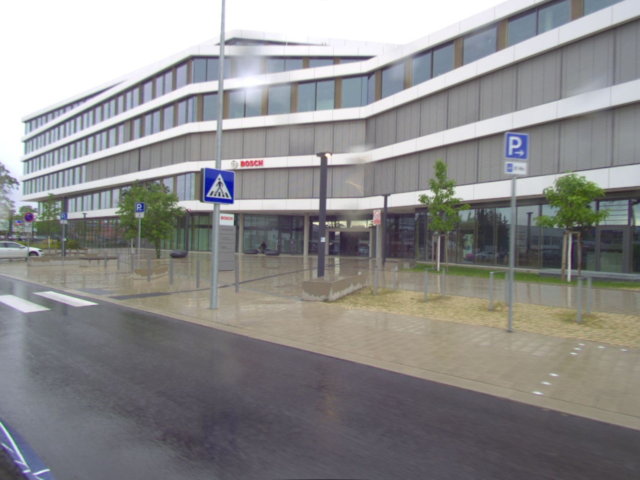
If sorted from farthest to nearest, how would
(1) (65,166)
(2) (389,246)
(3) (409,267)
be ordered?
1. (1) (65,166)
2. (2) (389,246)
3. (3) (409,267)

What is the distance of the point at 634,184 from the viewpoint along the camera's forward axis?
19772mm

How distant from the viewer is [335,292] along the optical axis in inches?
397

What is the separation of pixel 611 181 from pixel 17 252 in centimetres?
3914

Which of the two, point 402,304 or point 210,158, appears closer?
point 402,304

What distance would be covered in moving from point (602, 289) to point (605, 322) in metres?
6.40

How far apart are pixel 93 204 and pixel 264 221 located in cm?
3576

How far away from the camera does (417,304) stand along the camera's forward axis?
30.9 feet

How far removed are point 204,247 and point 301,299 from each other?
3829 cm

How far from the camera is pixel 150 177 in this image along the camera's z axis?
49.9m

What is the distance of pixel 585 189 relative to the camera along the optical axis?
49.8 feet

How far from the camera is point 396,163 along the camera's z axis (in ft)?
113

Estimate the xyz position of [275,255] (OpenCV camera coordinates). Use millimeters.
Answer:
(-4579, 1491, 41266)

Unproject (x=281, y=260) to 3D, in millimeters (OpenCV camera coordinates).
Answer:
(-4532, 2335, 47709)

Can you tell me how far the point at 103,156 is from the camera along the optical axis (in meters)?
59.3

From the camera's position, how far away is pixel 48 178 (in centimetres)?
7703

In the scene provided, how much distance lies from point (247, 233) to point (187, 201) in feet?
24.3

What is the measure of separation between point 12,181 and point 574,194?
251 feet

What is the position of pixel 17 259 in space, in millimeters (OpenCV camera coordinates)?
(-22557, 1374, 30124)

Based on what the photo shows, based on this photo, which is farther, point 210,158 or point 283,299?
point 210,158

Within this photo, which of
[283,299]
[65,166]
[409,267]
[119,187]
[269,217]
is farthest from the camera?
[65,166]

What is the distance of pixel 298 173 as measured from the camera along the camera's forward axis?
40.1 meters

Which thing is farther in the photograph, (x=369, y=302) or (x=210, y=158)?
(x=210, y=158)
